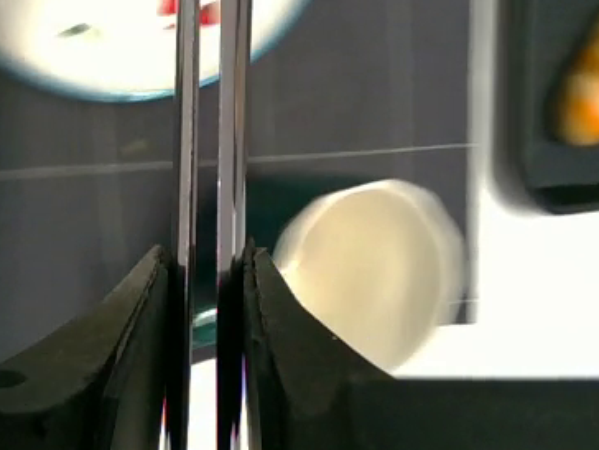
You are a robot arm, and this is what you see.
From where the camera sits, does the surface at 520,350 lie nearer than the surface at 402,60?
[1] No [2] Yes
Answer: 1
From where the camera sits, does the surface at 333,127 lie nearer than the surface at 30,190?
[1] No [2] Yes
Answer: 1
From where the camera sits, does the surface at 25,12 lie nearer than the surface at 519,243?
[1] No [2] Yes
Answer: 2
How far off is the surface at 535,368 from whoever took this picture?
[1] 216 mm [2] 1010 mm [3] 468 mm
Answer: 3
need distance the surface at 30,190 to the surface at 535,368
[1] 207 mm [2] 70 mm [3] 357 mm [4] 121 mm
Answer: 3
how far away is the surface at 519,243 from the surface at 25,12
[1] 335 mm [2] 699 mm
Answer: 1
